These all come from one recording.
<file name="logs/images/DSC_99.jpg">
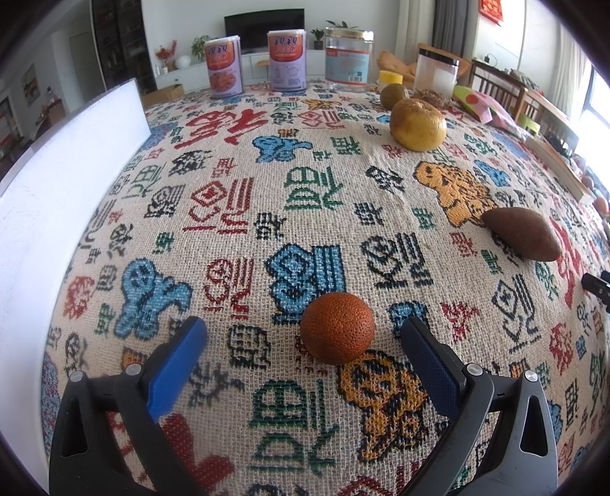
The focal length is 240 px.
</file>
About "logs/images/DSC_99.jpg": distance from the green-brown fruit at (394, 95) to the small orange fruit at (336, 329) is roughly 0.34 m
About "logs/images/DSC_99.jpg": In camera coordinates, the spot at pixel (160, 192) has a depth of 0.18 m.
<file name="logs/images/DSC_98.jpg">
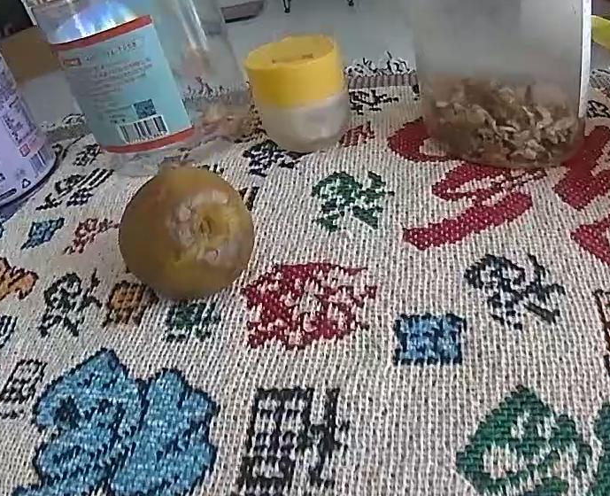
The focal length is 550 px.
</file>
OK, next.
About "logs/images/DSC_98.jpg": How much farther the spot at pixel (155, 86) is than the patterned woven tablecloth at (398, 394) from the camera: 0.10 m.
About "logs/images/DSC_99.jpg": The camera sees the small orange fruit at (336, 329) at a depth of 0.09 m.
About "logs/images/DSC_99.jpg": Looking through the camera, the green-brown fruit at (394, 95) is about 0.27 m away.
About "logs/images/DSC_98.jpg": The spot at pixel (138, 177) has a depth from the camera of 0.29 m.
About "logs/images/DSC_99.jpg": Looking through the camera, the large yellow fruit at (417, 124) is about 0.19 m away.
